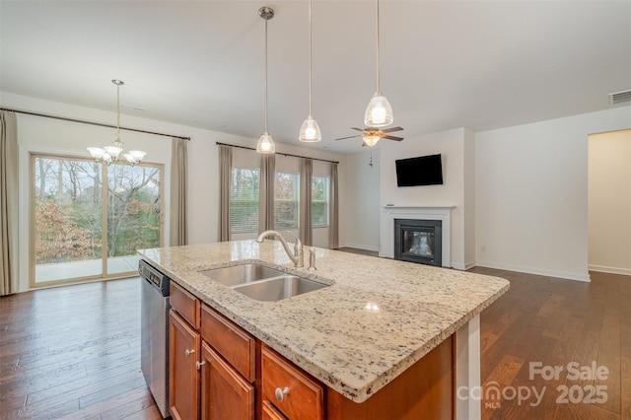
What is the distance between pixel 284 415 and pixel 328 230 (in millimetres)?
7035

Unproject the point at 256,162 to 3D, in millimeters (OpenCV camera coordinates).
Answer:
(-1344, -1095, 6254)

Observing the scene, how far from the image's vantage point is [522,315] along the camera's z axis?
3127 millimetres

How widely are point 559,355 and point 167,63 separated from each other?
4696mm

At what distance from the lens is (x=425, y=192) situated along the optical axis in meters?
5.88

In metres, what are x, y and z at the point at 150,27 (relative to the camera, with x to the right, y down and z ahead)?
(-1.42, -1.58, 2.35)

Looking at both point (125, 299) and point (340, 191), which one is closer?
point (125, 299)

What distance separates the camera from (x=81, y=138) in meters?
4.29

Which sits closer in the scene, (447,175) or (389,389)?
(389,389)

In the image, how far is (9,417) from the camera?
168cm

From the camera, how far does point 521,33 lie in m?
2.40

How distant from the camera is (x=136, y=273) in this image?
4.90 metres

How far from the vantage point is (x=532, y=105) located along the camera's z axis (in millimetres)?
4074

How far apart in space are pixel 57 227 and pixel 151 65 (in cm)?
310

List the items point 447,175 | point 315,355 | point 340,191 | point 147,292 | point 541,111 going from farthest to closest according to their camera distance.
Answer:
point 340,191 → point 447,175 → point 541,111 → point 147,292 → point 315,355

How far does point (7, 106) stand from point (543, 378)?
6791 millimetres

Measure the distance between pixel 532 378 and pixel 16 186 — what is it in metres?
6.30

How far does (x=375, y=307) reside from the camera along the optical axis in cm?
104

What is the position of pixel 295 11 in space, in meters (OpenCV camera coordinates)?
(-0.16, -1.57, 2.15)

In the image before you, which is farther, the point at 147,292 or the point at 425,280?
the point at 147,292

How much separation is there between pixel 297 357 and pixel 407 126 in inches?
208

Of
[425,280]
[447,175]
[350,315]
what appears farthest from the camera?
[447,175]

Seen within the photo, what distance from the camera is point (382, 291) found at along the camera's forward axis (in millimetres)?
1229
